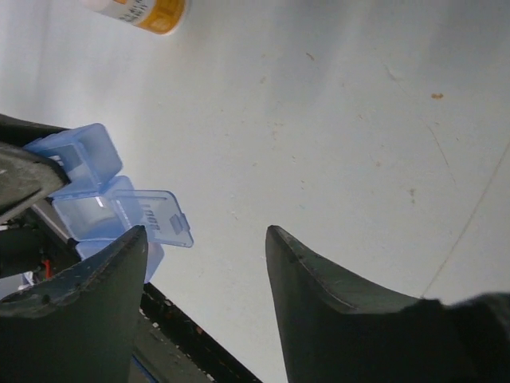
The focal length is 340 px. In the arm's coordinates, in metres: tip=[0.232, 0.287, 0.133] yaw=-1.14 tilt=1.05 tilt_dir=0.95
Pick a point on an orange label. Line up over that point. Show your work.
Orange label: at (161, 21)
Spot straight below the gripper: (315, 213)
Gap right in the image ≈ -0.120 m
Gap up in the image ≈ 0.154 m
Image right, in the arm's axes = (cos(yaw), sin(yaw)) = (cos(-1.14), sin(-1.14)) = (0.418, -0.909)
Image up, in the arm's axes = (-sin(yaw), cos(yaw)) = (0.909, 0.418)
Move = gap right × image right + gap up × image up = -0.120 × (0.418, -0.909) + 0.154 × (0.909, 0.418) = (0.090, 0.173) m
New position = tip + move = (0.232, 0.287) + (0.090, 0.173) = (0.322, 0.460) m
Distance to move = √(0.090² + 0.173²) = 0.195 m
Already lined up (within 0.02 m)? 0.195 ≥ 0.02, so no
